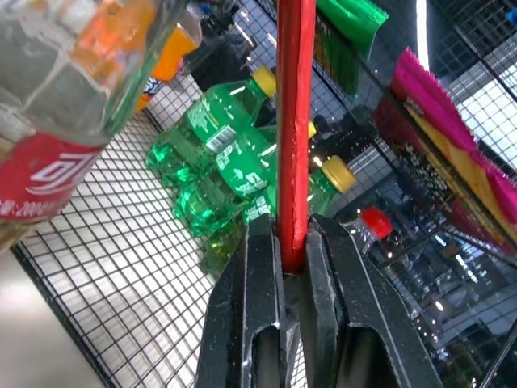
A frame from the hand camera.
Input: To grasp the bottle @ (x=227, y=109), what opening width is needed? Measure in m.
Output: 0.055m
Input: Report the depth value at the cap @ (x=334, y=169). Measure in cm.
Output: 27.4cm
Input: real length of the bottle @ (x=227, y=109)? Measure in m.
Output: 0.154m
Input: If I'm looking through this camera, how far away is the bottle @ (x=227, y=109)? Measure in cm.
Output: 31.1cm
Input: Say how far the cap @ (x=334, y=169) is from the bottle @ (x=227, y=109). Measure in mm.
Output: 120mm
